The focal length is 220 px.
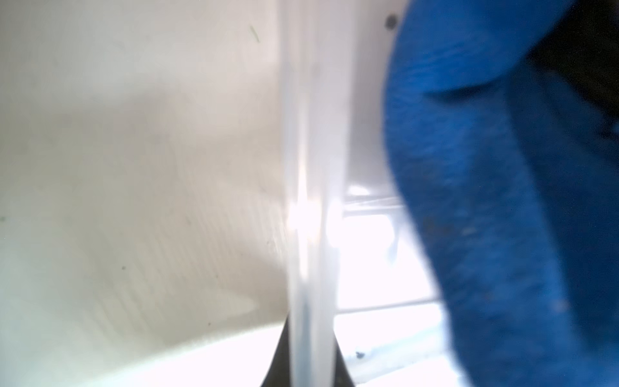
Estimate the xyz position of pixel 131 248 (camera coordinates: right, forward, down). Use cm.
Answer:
(-6.0, 7.3, 1.7)

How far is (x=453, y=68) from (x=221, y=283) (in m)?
0.104

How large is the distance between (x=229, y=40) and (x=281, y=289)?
87 millimetres

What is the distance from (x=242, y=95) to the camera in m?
0.068

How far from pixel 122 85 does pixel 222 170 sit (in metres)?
0.034

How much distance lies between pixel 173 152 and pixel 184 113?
0.012 m

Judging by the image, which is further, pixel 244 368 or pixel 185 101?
pixel 244 368

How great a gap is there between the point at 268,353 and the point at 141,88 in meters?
0.110

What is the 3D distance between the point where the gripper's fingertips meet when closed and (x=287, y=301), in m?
0.011

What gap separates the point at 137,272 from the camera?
0.076 m

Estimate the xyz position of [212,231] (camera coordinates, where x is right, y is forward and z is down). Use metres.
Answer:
(-0.035, 0.078, 0.013)

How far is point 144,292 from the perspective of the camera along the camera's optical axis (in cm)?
7.9

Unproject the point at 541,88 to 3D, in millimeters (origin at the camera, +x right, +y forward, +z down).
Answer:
(67, 62, -28)

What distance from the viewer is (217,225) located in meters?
0.078

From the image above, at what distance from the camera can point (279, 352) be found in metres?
0.066

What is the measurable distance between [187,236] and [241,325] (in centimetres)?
4.5

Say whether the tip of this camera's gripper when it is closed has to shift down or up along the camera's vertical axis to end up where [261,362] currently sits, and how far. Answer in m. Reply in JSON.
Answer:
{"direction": "down", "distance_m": 0.024}

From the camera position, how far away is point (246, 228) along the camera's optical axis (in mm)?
81

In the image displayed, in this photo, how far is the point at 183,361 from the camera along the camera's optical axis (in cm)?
9.1

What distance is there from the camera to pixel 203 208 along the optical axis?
0.245 ft

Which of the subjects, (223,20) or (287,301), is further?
(287,301)

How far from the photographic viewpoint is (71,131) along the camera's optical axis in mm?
61

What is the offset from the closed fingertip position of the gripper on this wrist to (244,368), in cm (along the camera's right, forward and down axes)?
(-3.0, 0.5, 2.6)

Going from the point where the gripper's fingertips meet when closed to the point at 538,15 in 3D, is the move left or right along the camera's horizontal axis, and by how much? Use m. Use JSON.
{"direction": "right", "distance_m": 0.060}

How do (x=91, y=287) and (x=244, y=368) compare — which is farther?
(x=244, y=368)
